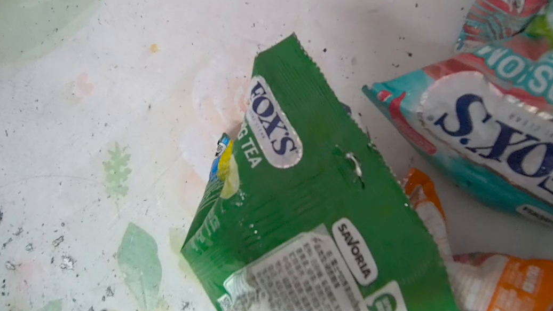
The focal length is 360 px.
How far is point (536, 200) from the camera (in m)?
0.167
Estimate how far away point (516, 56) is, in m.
0.145
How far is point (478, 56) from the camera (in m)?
0.152
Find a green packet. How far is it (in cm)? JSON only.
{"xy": [309, 189], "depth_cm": 13.1}
